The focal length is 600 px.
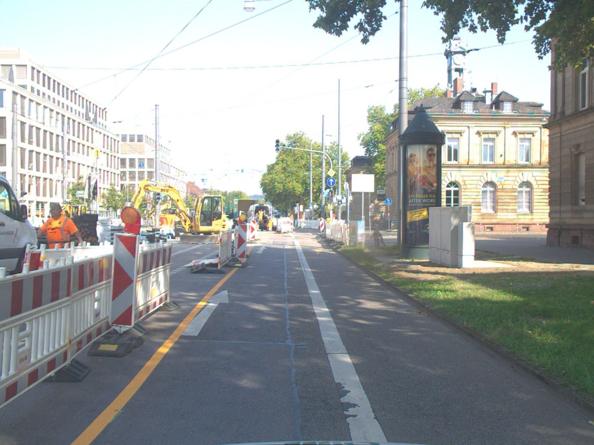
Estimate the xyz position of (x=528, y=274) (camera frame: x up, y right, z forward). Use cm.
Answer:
(-117, 548, 1417)

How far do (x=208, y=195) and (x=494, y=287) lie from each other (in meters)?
22.5

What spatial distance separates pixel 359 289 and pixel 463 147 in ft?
147

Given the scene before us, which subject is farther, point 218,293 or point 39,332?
point 218,293

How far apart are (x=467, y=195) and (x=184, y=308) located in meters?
48.6

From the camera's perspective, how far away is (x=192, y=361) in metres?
6.80

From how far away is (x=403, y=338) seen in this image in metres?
8.01

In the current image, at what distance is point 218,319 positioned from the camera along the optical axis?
30.0 ft

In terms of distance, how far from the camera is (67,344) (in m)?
6.62

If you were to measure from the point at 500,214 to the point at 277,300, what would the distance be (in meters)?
47.8

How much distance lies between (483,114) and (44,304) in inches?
2135

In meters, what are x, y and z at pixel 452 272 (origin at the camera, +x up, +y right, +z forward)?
(-1.24, 4.07, 15.65)

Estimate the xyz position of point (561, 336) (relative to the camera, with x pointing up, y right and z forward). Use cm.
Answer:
(-132, 320, 723)

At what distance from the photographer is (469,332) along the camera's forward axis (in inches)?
325

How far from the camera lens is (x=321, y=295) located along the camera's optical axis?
12335 mm

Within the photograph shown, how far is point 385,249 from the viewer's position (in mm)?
25991

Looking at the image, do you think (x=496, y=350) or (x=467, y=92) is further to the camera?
(x=467, y=92)

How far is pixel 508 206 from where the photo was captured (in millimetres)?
55271

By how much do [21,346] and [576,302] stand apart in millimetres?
8292

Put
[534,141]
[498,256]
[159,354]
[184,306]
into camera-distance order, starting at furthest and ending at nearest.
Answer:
[534,141], [498,256], [184,306], [159,354]

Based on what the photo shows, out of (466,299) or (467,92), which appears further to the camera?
(467,92)

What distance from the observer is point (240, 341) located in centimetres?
756

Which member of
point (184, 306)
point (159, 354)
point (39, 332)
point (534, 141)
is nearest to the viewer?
point (39, 332)
